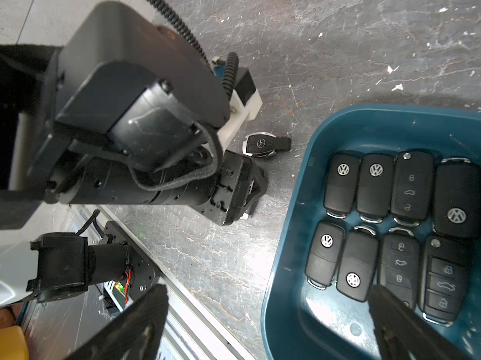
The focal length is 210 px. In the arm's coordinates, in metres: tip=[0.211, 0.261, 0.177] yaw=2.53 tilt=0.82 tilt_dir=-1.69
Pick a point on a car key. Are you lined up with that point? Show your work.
Car key: at (357, 268)
Going straight down, the gripper lands at: (334, 257)
Offset right in the image: about 0.022 m
Offset up in the image: about -0.008 m
Image right, in the arm's axes = (cos(yaw), sin(yaw)) = (cos(2.53), sin(2.53)) = (-0.819, 0.574)
Image up, in the arm's axes = (-sin(yaw), cos(yaw)) = (-0.574, -0.819)
Move = offset right * image right + offset up * image up = 0.022 * (-0.819, 0.574) + (-0.008) * (-0.574, -0.819) = (-0.013, 0.019) m
Target = tip + move = (0.211, 0.261) + (-0.013, 0.019) = (0.198, 0.280) m
Distance to move = sqrt((-0.013)^2 + 0.019^2) = 0.023 m
Lined up (within 0.02 m)? 0.023 >= 0.02, so no
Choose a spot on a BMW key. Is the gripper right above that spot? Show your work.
BMW key: at (342, 170)
Going straight down, the gripper lands at: (334, 257)
Offset right in the image: about 0.015 m
Offset up in the image: about 0.088 m
Image right, in the arm's axes = (cos(yaw), sin(yaw)) = (cos(2.53), sin(2.53)) = (-0.819, 0.574)
Image up, in the arm's axes = (-sin(yaw), cos(yaw)) = (-0.574, -0.819)
Move = offset right * image right + offset up * image up = 0.015 * (-0.819, 0.574) + 0.088 * (-0.574, -0.819) = (-0.063, -0.063) m
Target = tip + move = (0.211, 0.261) + (-0.063, -0.063) = (0.148, 0.198) m
Distance to move = sqrt((-0.063)^2 + (-0.063)^2) = 0.089 m
Lined up (within 0.02 m)? 0.089 >= 0.02, so no
